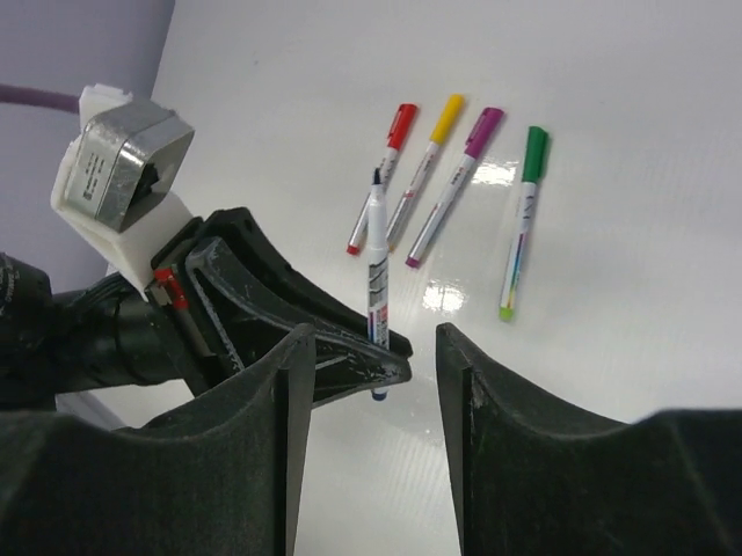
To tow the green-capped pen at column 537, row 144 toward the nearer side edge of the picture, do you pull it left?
no
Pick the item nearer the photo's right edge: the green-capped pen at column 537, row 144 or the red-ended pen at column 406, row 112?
the green-capped pen
